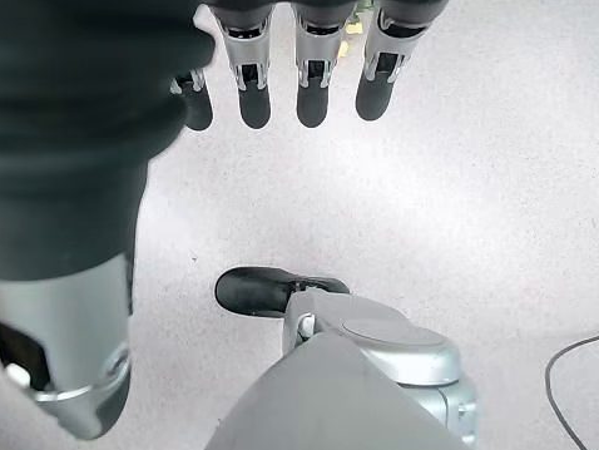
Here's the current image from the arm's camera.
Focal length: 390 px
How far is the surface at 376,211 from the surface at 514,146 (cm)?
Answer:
Approximately 22.4 cm.
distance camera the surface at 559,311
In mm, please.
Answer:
Looks like 602 mm.
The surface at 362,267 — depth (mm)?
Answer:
The surface at 362,267 sits about 574 mm away.
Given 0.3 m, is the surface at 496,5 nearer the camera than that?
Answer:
Nope
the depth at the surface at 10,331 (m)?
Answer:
The camera is 0.063 m from the surface at 10,331.
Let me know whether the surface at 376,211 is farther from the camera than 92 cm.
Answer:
Nope
